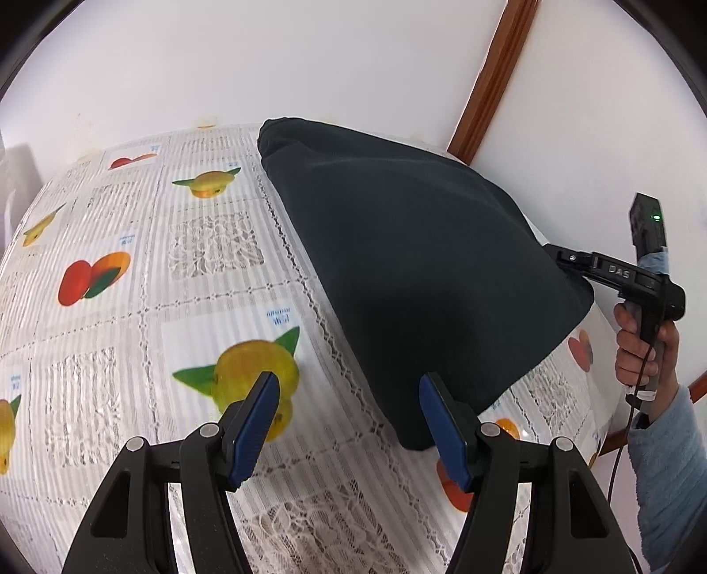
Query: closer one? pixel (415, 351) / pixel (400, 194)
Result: pixel (415, 351)
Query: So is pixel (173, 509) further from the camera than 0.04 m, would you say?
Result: yes
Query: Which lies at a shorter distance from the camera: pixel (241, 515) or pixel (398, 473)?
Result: pixel (241, 515)
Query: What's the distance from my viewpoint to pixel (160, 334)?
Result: roughly 0.149 m
